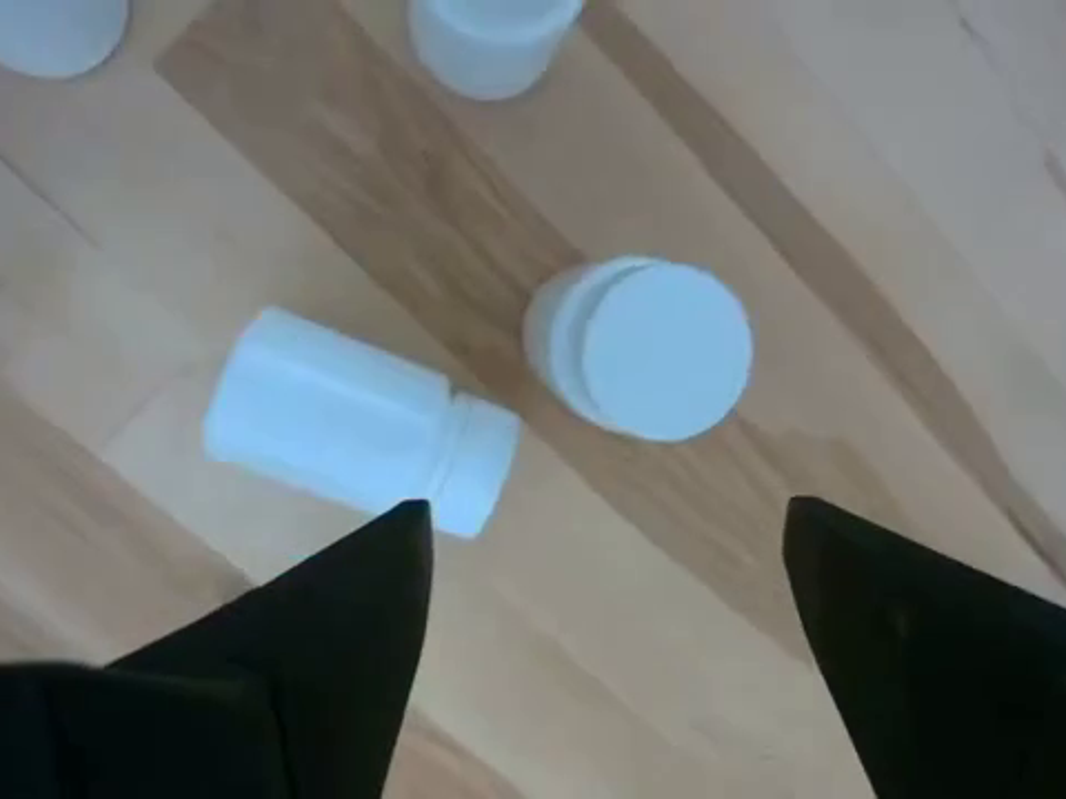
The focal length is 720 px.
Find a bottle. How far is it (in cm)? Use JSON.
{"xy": [340, 420], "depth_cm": 16.8}
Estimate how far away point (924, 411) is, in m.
0.236
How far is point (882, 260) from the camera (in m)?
0.225
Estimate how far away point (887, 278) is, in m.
0.226
